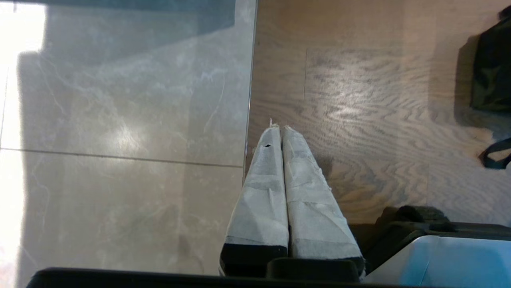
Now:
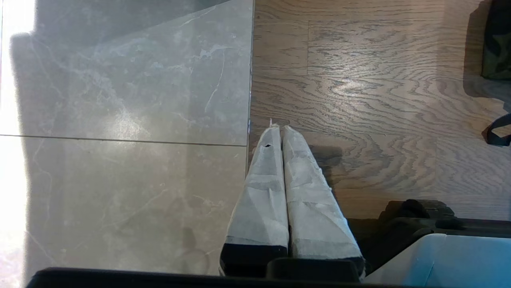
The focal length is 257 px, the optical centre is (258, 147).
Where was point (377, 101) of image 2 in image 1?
[371, 126]
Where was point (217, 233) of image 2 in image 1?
[212, 252]
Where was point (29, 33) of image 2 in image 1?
[37, 51]
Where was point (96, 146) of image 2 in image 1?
[96, 162]
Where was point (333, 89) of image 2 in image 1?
[329, 114]
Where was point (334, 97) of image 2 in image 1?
[330, 122]
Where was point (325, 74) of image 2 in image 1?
[321, 100]
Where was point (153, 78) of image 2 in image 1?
[155, 98]
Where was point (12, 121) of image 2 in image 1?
[14, 135]
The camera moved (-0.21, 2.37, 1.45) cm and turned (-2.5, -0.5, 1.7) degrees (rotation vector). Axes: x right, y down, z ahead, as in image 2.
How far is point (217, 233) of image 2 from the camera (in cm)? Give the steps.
Match in image 1: (212, 252)
Lens distortion: small
Corrected for the turn = (212, 252) rotated by (2.5, 0.5, -1.7) degrees = (218, 240)
Disparity in y = 240 - 233 = 7 px, too small to triangulate
Estimated depth ≈ 60.2 cm
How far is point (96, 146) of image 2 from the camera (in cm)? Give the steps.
Match in image 1: (96, 162)
Lens distortion: small
Corrected for the turn = (96, 162) rotated by (2.5, 0.5, -1.7) degrees = (100, 155)
Disparity in y = 155 - 146 = 9 px, too small to triangulate
Estimated depth ≈ 60.9 cm
